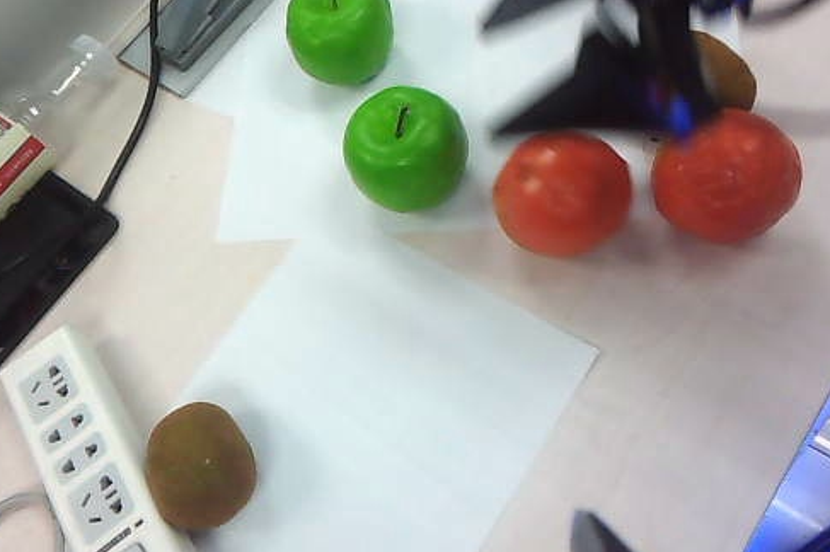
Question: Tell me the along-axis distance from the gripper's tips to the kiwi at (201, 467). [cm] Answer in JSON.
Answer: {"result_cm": 24.5}

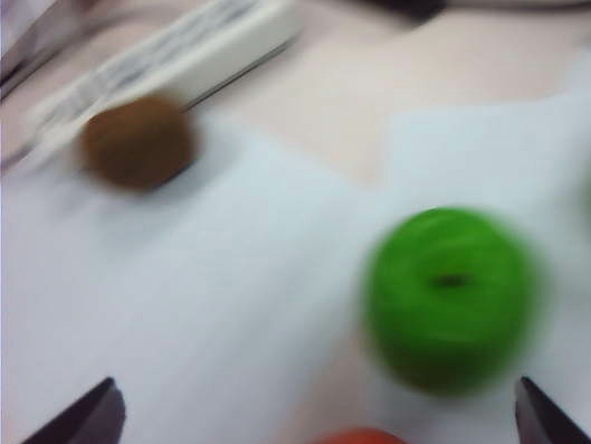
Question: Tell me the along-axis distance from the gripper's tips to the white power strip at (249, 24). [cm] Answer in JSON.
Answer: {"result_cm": 31.2}

